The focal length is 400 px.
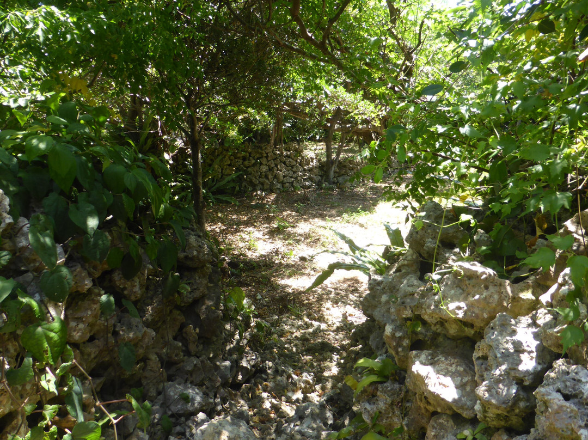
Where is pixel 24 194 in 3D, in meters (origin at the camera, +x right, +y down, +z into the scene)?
(-1.13, -0.11, 1.66)

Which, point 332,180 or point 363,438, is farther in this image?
point 332,180

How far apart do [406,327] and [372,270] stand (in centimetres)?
70

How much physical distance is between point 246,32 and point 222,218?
3720 mm

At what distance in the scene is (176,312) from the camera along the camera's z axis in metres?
2.35

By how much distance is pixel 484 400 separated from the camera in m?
1.59

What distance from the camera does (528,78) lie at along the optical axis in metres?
1.26

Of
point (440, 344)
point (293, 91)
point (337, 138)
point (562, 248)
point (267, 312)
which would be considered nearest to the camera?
point (562, 248)

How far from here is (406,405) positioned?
2.04 m

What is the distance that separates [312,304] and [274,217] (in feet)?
11.7

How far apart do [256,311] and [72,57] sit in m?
2.49

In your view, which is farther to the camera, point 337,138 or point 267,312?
point 337,138

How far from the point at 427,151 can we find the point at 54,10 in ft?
6.81

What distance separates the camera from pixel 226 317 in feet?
9.61

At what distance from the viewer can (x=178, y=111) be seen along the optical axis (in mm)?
3049

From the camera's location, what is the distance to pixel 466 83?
7.95 feet

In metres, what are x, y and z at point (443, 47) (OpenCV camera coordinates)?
(0.75, -0.87, 1.99)

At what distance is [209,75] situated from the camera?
4.46 m

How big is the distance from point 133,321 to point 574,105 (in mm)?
1980

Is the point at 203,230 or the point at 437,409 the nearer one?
the point at 437,409

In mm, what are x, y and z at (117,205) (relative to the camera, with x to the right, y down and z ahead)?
(-810, -66, 1821)

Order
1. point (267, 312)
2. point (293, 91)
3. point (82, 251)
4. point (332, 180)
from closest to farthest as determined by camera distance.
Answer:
point (82, 251), point (267, 312), point (293, 91), point (332, 180)

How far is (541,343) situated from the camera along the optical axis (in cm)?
165
